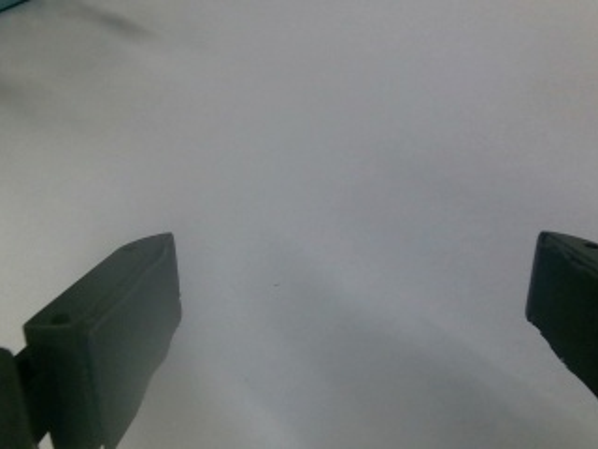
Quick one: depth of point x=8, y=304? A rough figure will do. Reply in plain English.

Roughly 7 inches.

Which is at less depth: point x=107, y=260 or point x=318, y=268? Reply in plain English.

That's point x=107, y=260.

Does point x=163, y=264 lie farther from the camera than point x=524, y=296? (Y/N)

N

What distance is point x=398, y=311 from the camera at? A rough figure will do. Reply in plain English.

Maybe 5 inches.

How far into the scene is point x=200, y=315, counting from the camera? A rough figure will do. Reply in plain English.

Close to 6 inches.

